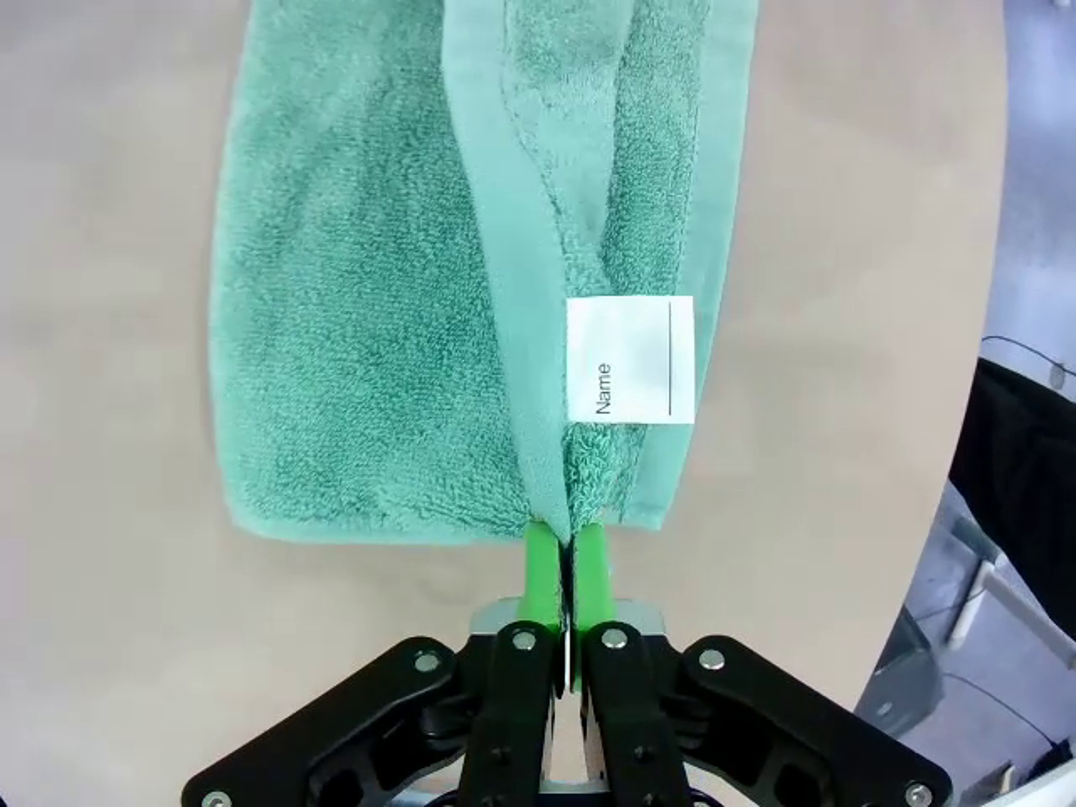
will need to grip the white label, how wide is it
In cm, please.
3.0
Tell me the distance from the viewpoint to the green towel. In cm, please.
17.8
